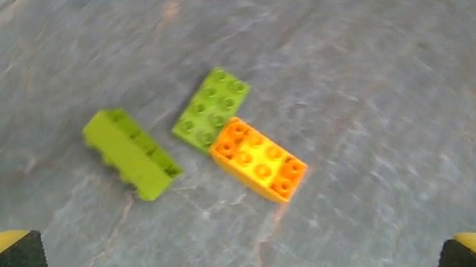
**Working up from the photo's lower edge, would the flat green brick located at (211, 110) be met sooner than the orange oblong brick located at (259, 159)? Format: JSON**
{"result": "no"}

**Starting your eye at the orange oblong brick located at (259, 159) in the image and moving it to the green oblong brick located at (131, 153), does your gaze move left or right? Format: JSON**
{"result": "left"}

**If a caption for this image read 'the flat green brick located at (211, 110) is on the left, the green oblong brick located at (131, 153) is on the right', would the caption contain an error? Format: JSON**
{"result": "yes"}

